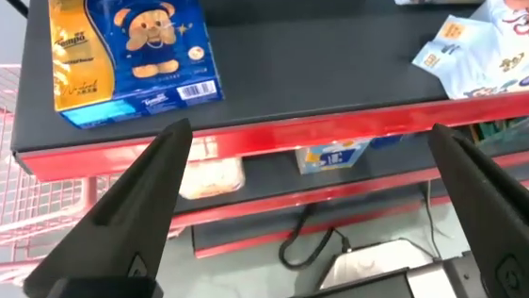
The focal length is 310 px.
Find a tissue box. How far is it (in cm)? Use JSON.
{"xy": [136, 71], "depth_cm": 31.1}
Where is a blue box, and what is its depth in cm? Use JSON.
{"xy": [332, 156], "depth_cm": 67.2}
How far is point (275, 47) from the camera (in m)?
0.396
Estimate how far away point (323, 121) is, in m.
0.366
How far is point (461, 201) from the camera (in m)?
0.104
